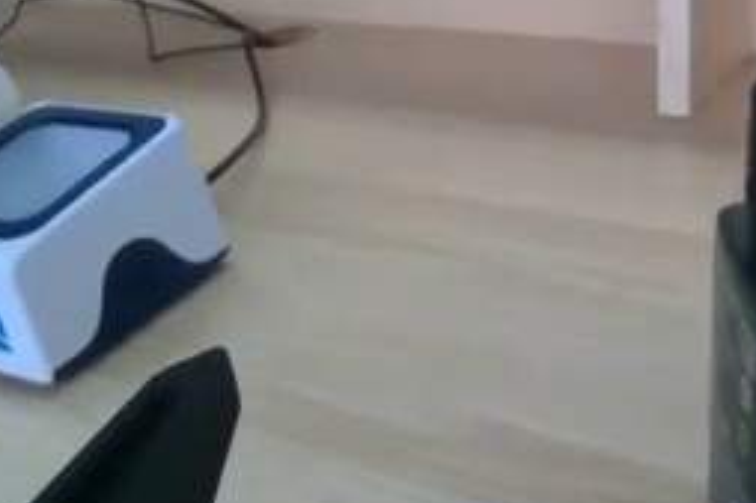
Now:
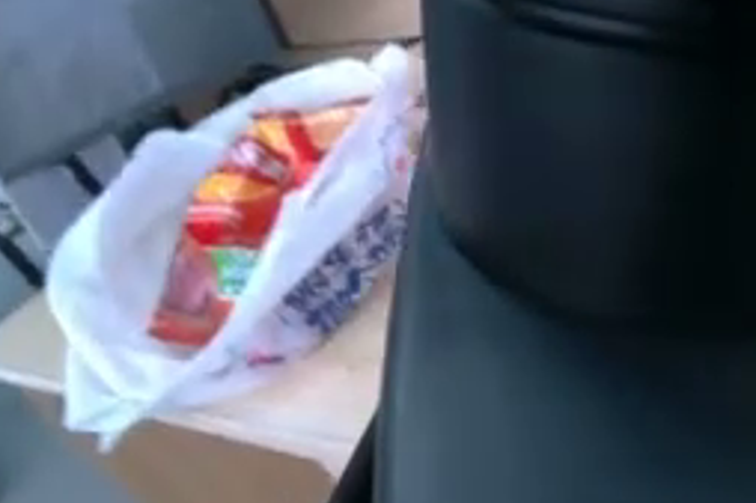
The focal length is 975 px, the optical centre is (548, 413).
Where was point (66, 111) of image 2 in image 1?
out of view
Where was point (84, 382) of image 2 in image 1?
out of view
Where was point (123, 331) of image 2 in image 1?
out of view
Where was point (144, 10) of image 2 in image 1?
out of view
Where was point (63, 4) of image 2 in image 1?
out of view
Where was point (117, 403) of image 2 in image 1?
out of view
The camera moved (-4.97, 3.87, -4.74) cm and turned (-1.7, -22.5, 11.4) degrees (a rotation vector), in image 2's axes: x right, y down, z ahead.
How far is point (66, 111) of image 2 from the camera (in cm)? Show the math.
Match in image 1: out of view, so can't triangulate
Estimated depth: about 116.7 cm
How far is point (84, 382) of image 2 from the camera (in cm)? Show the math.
Match in image 1: out of view, so can't triangulate
Estimated depth: about 69.0 cm
